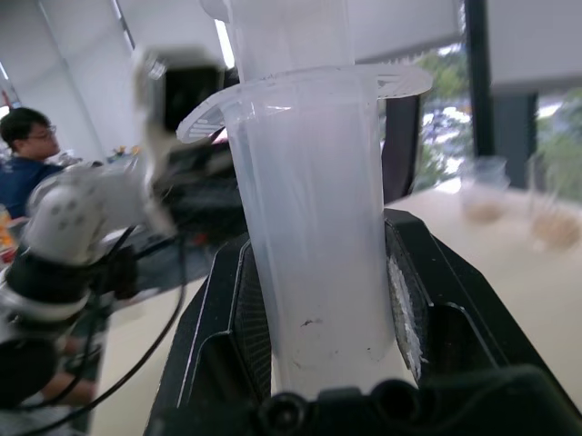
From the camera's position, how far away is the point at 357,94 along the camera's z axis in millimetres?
74

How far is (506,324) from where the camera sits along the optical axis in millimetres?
64

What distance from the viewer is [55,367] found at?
0.987 feet

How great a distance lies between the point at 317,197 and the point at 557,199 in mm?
555

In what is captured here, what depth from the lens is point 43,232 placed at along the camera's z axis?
25.7 centimetres

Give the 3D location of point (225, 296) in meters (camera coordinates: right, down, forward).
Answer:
(-0.011, 0.015, 0.068)

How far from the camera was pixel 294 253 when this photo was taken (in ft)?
0.260

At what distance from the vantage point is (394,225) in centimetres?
8.1

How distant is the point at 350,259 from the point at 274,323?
0.024 meters

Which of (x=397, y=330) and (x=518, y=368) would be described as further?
(x=397, y=330)

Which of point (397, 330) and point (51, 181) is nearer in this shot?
point (397, 330)

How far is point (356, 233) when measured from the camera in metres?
0.079

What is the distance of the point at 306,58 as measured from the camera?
0.261 ft

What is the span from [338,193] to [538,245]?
22.07 inches

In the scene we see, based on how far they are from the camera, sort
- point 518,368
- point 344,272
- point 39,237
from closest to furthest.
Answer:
point 518,368 → point 344,272 → point 39,237

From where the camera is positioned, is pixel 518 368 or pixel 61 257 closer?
pixel 518 368

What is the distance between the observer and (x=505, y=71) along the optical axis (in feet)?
2.772

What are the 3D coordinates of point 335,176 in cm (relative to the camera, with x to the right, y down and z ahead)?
(1.0, -0.9, 7.6)

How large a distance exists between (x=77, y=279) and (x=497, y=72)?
0.974 meters

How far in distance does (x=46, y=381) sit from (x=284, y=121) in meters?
0.341

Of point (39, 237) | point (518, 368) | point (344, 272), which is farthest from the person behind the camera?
point (39, 237)

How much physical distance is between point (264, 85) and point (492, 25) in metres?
1.012

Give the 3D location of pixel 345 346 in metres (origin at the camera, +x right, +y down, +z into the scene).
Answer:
(0.014, 0.031, 0.086)
